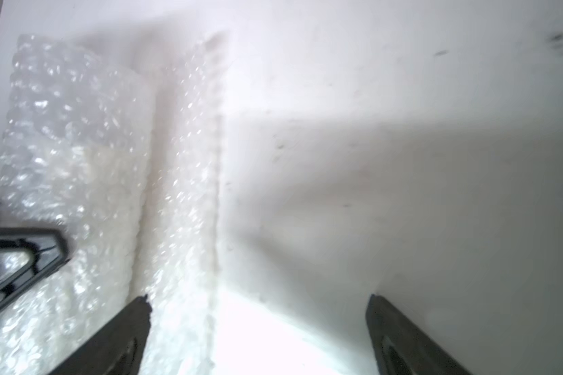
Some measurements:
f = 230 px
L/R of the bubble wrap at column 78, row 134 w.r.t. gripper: left
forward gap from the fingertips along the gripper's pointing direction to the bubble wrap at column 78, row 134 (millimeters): 61
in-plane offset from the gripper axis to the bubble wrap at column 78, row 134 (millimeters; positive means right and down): (-102, -51)
